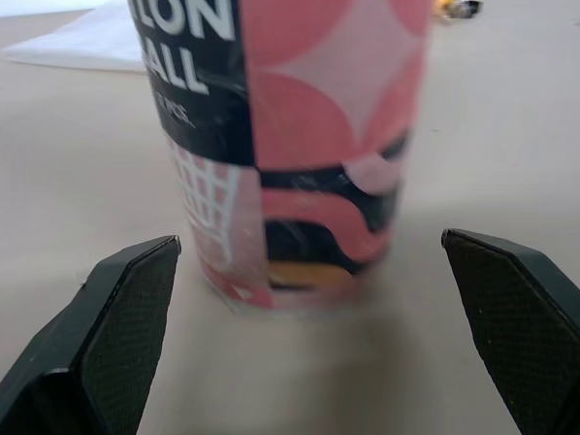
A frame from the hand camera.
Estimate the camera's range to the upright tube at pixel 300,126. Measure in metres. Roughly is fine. Approximately 0.08 metres.
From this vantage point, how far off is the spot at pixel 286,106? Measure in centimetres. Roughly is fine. Approximately 8 centimetres.
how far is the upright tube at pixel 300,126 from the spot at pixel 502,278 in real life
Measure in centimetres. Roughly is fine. Approximately 5 centimetres.
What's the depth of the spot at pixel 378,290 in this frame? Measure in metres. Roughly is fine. Approximately 0.13 metres.
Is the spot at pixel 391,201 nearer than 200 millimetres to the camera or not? Yes.
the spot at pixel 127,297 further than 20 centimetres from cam No.
